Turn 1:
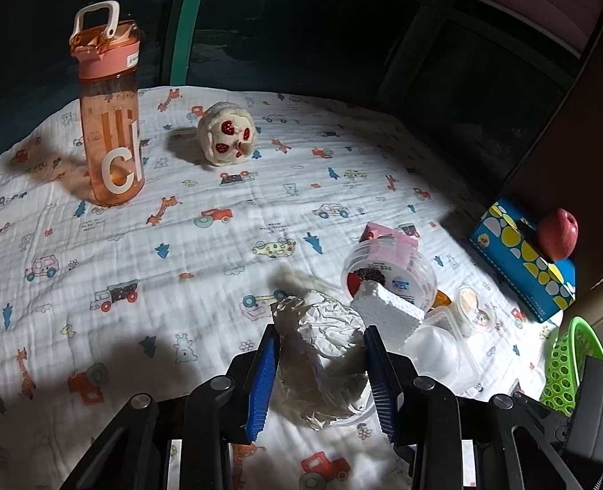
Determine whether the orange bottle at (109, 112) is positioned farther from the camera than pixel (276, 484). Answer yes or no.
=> Yes.
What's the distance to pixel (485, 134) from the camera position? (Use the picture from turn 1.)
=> Roughly 22.1 in.
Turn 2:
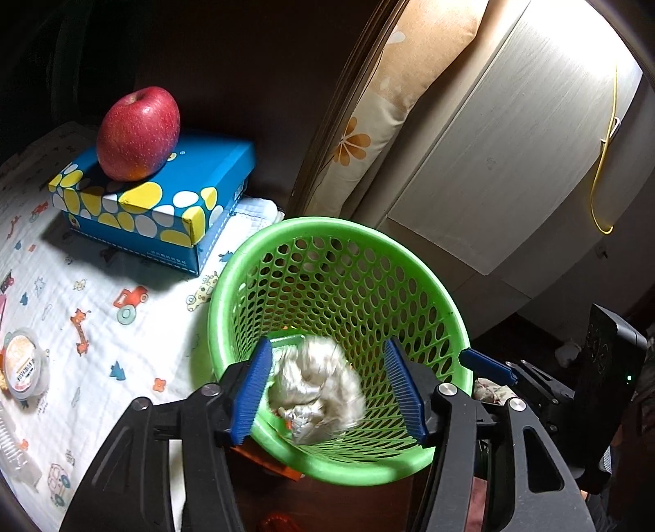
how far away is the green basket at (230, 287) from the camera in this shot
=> Roughly 7.2 in.
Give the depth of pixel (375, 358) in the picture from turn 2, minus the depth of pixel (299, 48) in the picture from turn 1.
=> -4.8 in.
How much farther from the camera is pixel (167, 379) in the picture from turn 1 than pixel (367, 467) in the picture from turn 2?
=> 1.5 in.
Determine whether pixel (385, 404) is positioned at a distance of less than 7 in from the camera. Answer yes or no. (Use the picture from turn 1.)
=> Yes.
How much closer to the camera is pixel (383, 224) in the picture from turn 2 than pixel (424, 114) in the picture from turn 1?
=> 3.9 in.
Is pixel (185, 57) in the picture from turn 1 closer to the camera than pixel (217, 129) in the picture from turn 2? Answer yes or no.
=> No.
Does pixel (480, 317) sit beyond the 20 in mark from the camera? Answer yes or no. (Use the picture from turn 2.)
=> Yes.
